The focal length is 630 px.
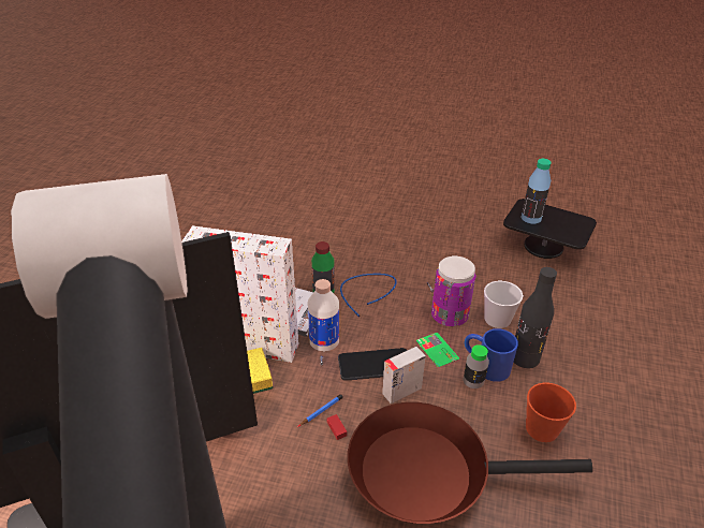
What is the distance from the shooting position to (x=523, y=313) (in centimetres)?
122.6

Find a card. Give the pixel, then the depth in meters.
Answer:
(437, 349), 1.327 meters

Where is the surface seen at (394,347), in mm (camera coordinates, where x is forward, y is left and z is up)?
(1332, -89, -176)

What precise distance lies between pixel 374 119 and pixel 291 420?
1.26 metres

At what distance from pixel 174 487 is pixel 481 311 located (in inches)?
43.99

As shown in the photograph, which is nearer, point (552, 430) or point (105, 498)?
point (105, 498)

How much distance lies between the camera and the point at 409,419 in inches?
45.84

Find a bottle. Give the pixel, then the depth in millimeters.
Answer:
(537, 192), 1496 millimeters

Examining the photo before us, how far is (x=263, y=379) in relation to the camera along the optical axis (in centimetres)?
121.5

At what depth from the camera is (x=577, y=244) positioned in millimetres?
1487

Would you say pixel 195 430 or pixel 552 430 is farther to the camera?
pixel 552 430

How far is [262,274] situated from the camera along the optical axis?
1.16 m

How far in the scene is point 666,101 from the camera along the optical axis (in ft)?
7.48

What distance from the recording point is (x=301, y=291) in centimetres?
144.5

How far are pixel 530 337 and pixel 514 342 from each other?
0.107 ft

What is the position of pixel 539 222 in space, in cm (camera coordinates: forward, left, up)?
(155.4, -45.8, 10.1)

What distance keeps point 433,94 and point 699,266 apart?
1.12 m

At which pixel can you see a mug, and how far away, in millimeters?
[497,360], 1222 millimeters

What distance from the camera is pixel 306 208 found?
1734mm
